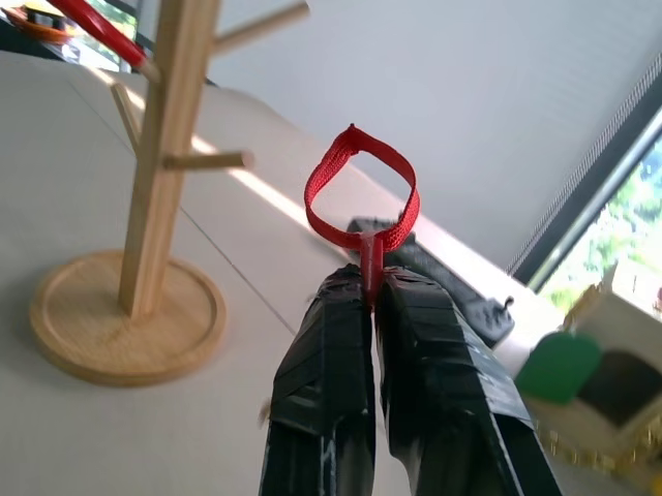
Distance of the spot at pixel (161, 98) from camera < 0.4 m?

yes

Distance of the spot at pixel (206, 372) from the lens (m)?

0.270 m

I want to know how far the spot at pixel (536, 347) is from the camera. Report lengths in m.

0.348 m

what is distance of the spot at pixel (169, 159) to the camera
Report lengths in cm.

21.5 cm

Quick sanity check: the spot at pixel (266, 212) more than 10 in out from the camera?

yes

